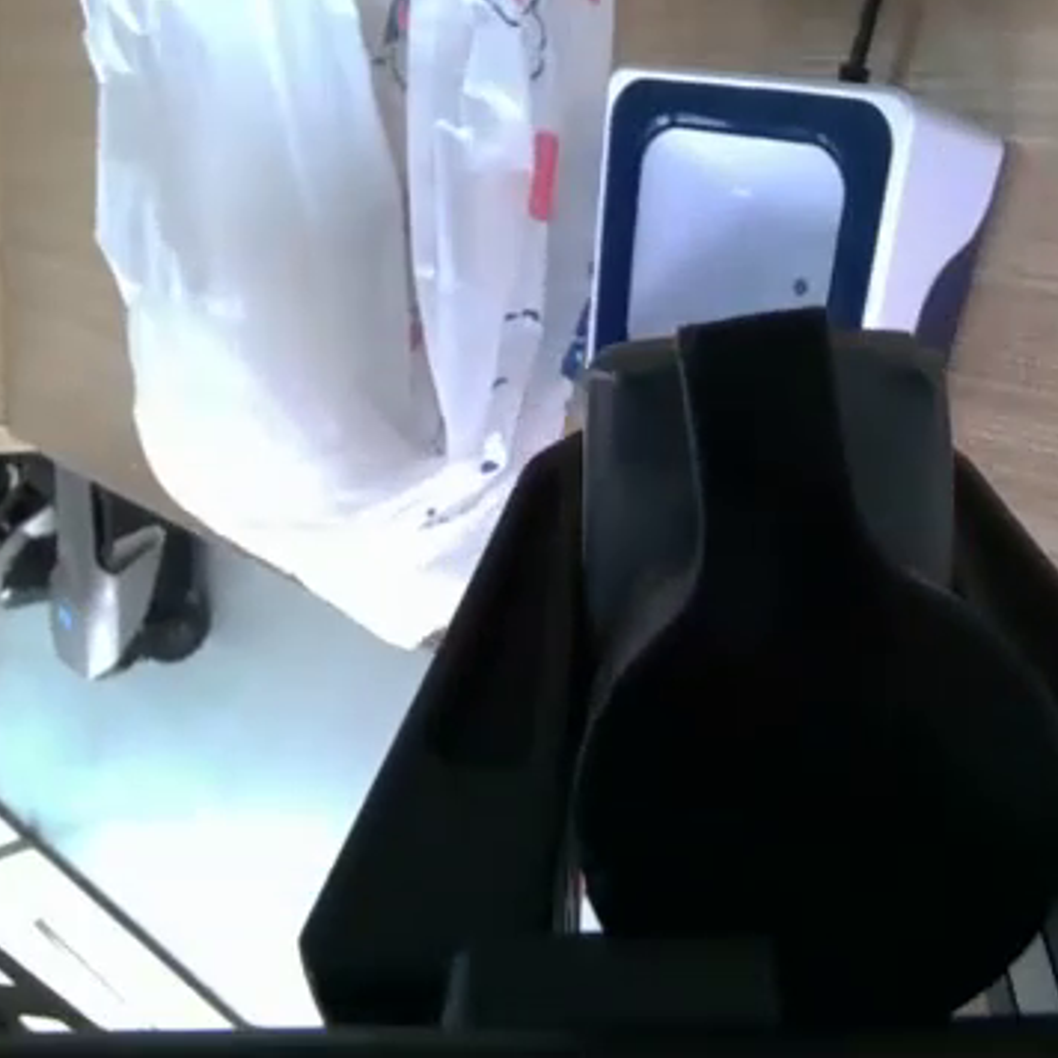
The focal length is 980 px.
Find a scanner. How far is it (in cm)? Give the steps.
Position in the image: (747, 206)
Edge pixels: (600, 209), (983, 230)
Size in pixels = √((983 − 600)² + (230 − 209)²) = 384 px
Real size ≈ 10.6 cm
Depth = focal length × real size / size in pixels = 980 × 10.6 / 384 = 27.1 cm
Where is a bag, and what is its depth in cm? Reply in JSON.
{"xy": [289, 286], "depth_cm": 42.0}
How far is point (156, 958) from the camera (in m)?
2.228
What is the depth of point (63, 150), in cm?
59.9
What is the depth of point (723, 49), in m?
0.320
